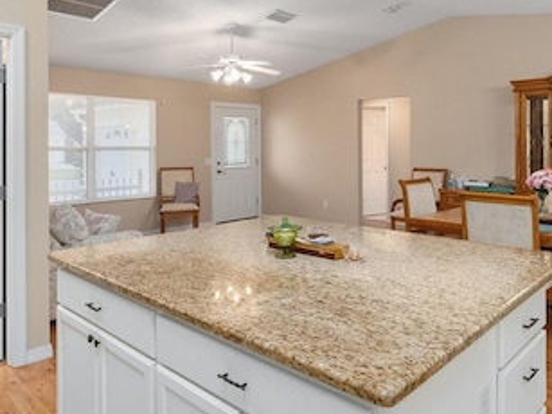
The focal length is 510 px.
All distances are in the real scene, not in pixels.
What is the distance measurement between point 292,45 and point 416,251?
488 cm

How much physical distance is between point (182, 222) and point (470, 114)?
449 cm

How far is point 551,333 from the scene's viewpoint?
338 centimetres

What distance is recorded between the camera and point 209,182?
8.24 meters

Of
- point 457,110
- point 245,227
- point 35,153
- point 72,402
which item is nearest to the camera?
point 72,402

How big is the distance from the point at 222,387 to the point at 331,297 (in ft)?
1.26

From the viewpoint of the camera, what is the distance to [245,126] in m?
8.63

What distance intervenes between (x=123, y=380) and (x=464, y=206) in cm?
226

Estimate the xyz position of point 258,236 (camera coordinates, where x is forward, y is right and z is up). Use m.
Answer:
(2.47, -0.07, -0.13)

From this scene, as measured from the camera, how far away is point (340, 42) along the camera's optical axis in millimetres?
6357

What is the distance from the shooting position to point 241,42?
6.11 m

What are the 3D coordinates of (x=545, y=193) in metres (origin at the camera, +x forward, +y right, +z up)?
(3.39, 1.90, 0.10)

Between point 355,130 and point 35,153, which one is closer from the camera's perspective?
point 35,153

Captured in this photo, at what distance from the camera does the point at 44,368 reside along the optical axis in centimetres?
320

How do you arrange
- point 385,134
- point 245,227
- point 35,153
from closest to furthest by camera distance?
1. point 245,227
2. point 35,153
3. point 385,134

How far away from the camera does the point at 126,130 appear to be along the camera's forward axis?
748 cm

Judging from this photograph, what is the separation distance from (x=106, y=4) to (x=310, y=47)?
2821mm

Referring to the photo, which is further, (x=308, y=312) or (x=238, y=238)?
(x=238, y=238)

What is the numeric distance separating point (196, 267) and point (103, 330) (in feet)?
1.25

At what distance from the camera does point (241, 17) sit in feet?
16.7

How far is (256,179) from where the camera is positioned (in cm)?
886

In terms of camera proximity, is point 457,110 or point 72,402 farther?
point 457,110

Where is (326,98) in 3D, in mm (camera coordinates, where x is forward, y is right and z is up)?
(7441, 775, 1654)
